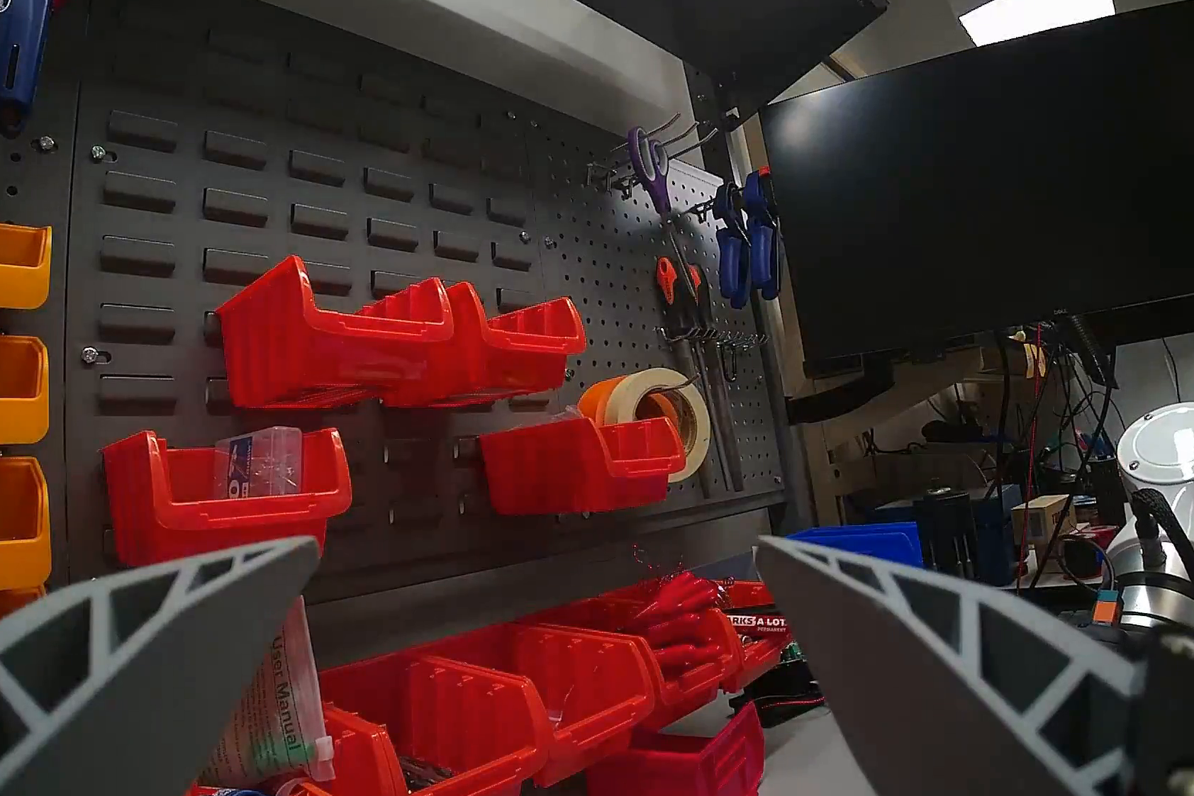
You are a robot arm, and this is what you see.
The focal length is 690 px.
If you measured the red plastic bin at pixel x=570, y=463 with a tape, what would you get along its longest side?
In the real world, the longest dimension of the red plastic bin at pixel x=570, y=463 is about 0.177 m.

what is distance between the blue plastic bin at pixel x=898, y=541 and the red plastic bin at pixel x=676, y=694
The real-world distance between the blue plastic bin at pixel x=898, y=541 and the red plastic bin at pixel x=676, y=694 is approximately 0.514 m.

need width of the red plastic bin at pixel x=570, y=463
The true width of the red plastic bin at pixel x=570, y=463 is 0.077 m.

